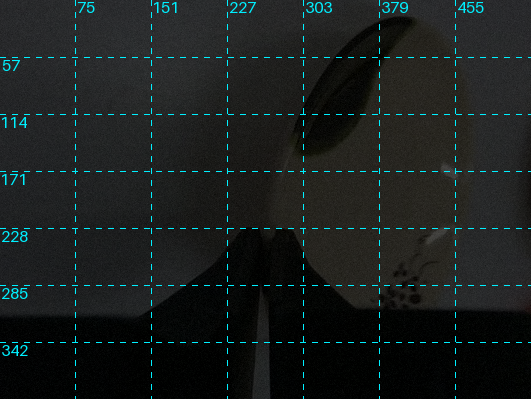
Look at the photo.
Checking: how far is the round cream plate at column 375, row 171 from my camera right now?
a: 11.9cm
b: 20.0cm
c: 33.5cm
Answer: b
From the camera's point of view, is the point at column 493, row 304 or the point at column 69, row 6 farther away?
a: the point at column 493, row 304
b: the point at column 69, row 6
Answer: a
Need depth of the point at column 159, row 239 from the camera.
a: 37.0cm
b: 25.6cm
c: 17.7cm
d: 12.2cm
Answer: c
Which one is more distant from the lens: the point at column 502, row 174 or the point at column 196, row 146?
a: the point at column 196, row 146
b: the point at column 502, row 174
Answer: b
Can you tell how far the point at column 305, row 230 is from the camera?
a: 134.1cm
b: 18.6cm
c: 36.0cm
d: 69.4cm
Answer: b
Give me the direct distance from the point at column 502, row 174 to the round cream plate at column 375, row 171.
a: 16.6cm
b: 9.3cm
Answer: b
